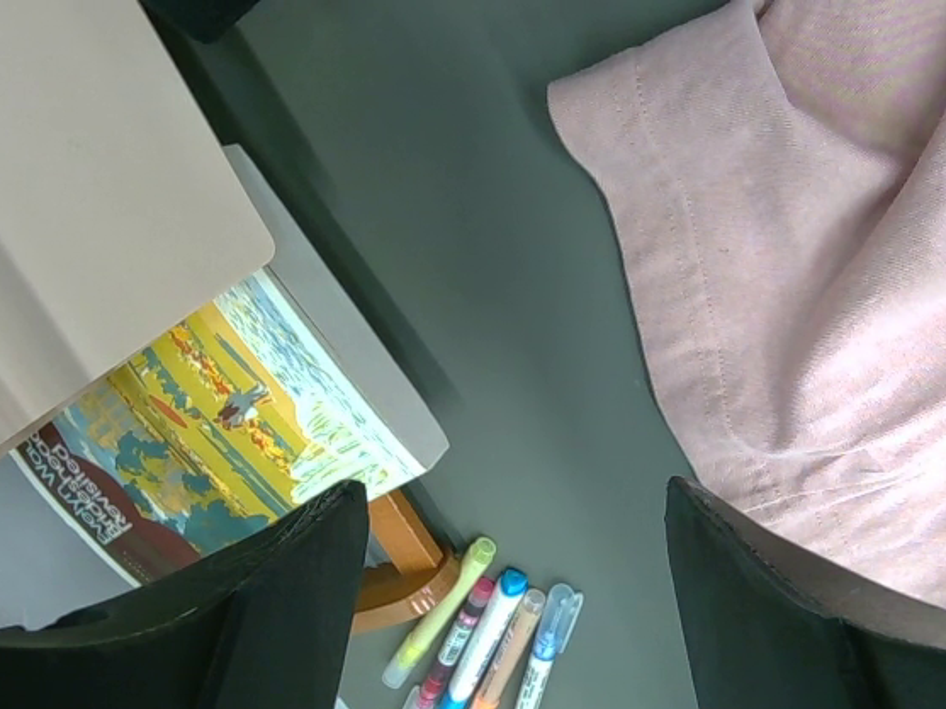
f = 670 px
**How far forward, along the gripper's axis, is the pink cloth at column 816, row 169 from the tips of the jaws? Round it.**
8 centimetres

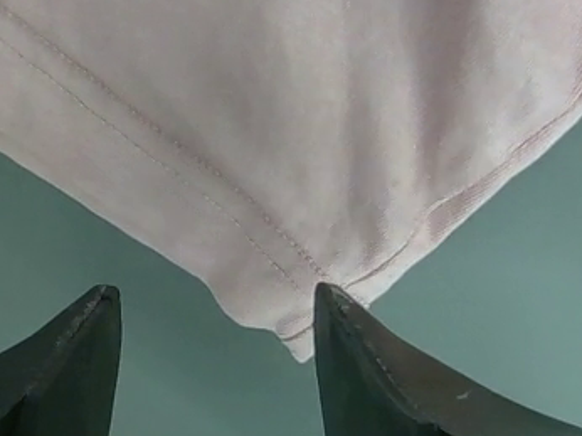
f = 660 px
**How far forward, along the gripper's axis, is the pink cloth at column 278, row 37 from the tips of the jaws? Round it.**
4 centimetres

